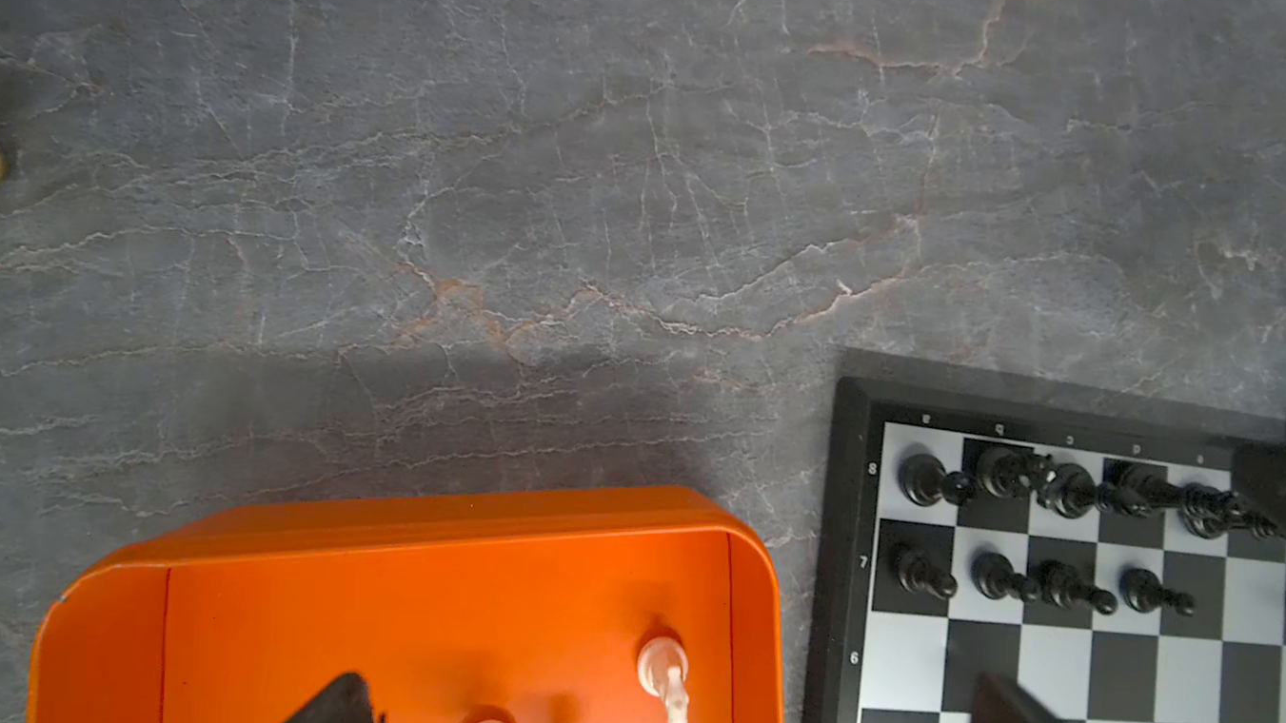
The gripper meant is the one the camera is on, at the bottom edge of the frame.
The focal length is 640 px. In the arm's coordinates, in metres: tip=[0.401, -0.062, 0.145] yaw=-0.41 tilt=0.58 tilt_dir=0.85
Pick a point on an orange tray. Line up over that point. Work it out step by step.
Orange tray: at (493, 603)
Where the gripper would land: (590, 525)
Error right in the picture ≈ -0.033 m
Error up in the picture ≈ -0.023 m
Picture right, in the arm's axes = (cos(yaw), sin(yaw)) = (cos(-0.41), sin(-0.41)) = (0.917, -0.399)
Picture up, in the arm's axes = (-sin(yaw), cos(yaw)) = (0.399, 0.917)
Move = error right × picture right + error up × picture up = -0.033 × (0.917, -0.399) + (-0.023) × (0.399, 0.917) = (-0.039, -0.008) m
Goal = tip + move = (0.401, -0.062) + (-0.039, -0.008) = (0.362, -0.070) m
Length of the move = √((-0.039)² + (-0.008)²) = 0.040 m
Lined up already (within 0.02 m)? 0.040 ≥ 0.02, so no
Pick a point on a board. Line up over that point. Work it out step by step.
Board: at (1248, 714)
Where the gripper would land: (590, 525)
Error right in the picture ≈ 0.268 m
Error up in the picture ≈ -0.080 m
Picture right, in the arm's axes = (cos(yaw), sin(yaw)) = (cos(-0.41), sin(-0.41)) = (0.917, -0.399)
Picture up, in the arm's axes = (-sin(yaw), cos(yaw)) = (0.399, 0.917)
Move = error right × picture right + error up × picture up = 0.268 × (0.917, -0.399) + (-0.080) × (0.399, 0.917) = (0.214, -0.180) m
Goal = tip + move = (0.401, -0.062) + (0.214, -0.180) = (0.615, -0.242) m
Length of the move = √(0.214² + (-0.180)²) = 0.280 m
Lined up already (within 0.02 m)? 0.280 ≥ 0.02, so no
